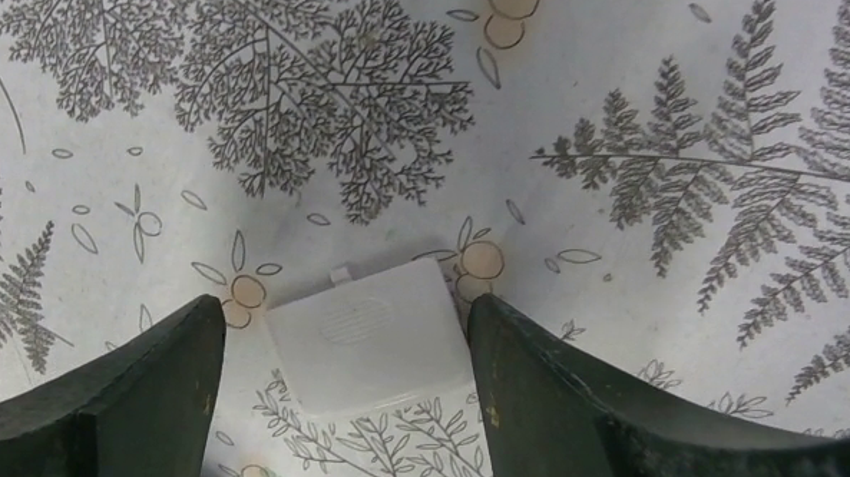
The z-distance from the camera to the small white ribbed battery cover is 158 mm.
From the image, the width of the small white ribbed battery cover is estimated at 49 mm.
